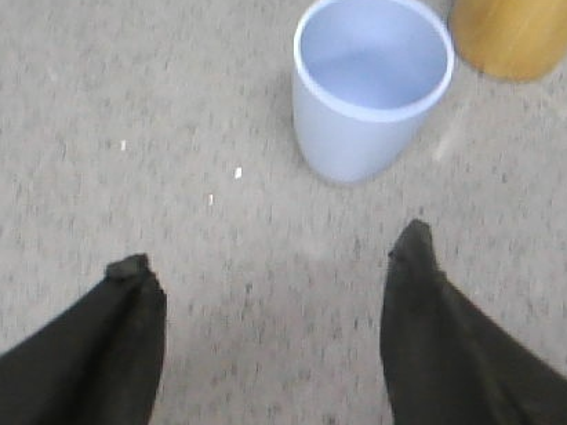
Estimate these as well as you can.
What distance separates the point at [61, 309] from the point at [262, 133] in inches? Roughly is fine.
6
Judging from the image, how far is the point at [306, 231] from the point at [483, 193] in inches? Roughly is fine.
4
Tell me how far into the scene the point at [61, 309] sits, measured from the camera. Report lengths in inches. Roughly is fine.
15
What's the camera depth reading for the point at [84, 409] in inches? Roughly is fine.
3
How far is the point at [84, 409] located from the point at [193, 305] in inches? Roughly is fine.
12
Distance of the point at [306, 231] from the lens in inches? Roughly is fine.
16
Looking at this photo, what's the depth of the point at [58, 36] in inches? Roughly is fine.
17
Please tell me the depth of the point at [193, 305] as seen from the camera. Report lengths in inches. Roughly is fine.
15
